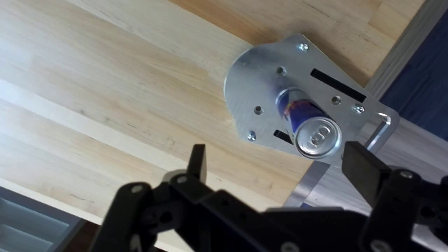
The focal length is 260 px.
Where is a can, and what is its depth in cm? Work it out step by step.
Position in the image: (309, 120)
Edge pixels: (288, 134), (323, 111)
Span in pixels = sqrt((323 - 288)**2 + (134 - 111)**2) = 42 px
Actual span ~ 4.8 cm
Depth = focal length * actual span / span in pixels = 260 * 4.8 / 42 = 29.7 cm
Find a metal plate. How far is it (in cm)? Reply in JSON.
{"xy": [248, 84], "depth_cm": 39.9}
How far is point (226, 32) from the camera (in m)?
0.392
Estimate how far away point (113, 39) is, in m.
0.402
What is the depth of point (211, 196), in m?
0.096
